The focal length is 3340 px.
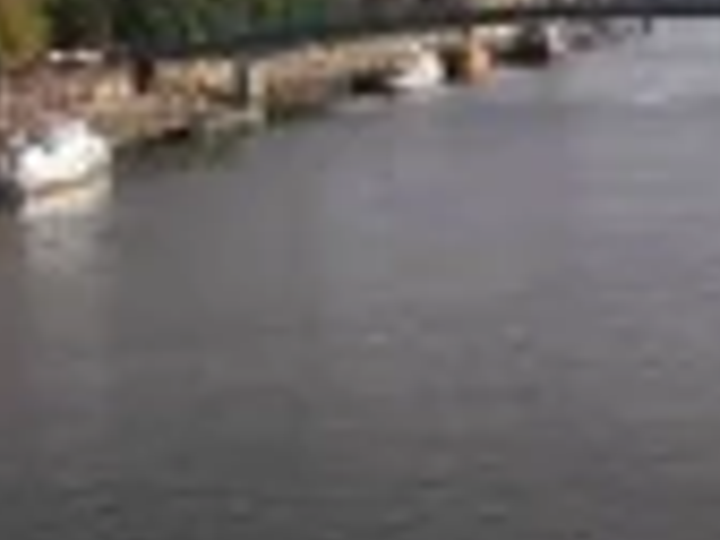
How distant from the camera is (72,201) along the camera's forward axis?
75.7 metres

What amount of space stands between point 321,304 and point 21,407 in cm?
1135

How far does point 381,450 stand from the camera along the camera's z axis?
34.0 meters

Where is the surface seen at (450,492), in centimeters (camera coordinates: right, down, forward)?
(86, 206, 3117)

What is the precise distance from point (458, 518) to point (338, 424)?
6.41m

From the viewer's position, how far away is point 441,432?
35.1m

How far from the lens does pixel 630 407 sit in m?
36.3

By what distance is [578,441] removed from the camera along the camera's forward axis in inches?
1334

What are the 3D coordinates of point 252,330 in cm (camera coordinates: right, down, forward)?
(-140, 81, 4587)

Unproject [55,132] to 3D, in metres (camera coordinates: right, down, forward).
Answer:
(-7.04, -3.25, 80.04)

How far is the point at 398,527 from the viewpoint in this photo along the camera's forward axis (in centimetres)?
2952

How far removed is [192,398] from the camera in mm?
38668

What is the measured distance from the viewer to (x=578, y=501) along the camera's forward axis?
99.2 feet

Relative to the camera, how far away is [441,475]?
32.2 m
